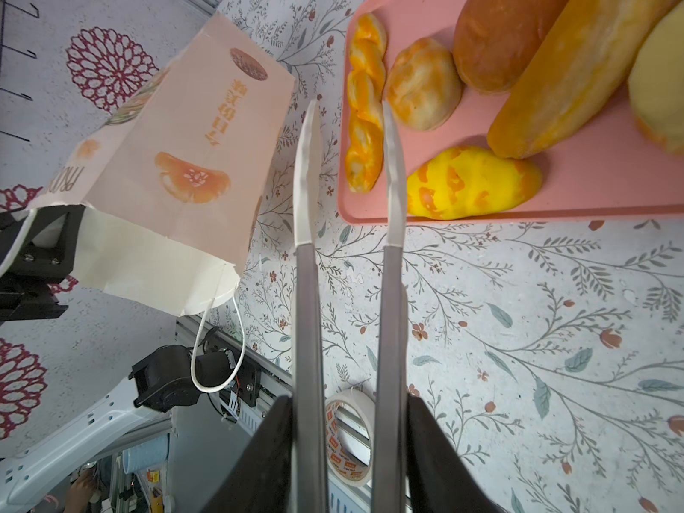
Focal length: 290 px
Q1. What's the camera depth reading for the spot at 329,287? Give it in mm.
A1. 401

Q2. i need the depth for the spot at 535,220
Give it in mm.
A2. 225

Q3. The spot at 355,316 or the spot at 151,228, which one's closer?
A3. spot at 151,228

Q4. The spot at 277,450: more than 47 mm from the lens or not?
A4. yes

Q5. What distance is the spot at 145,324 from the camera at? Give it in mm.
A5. 744

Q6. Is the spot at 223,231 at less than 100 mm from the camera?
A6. no

